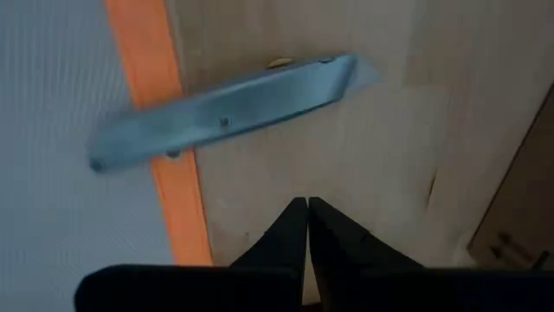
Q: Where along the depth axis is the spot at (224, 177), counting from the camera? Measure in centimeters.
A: That's 17.3 cm.
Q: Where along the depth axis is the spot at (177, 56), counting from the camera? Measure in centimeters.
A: That's 13.6 cm.
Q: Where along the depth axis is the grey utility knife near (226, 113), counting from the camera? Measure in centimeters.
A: That's 14.9 cm.
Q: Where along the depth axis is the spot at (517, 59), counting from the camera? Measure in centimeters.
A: That's 17.3 cm.
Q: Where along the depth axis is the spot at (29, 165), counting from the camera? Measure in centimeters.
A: That's 14.4 cm.
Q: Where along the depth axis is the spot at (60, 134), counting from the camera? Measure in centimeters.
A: That's 14.0 cm.
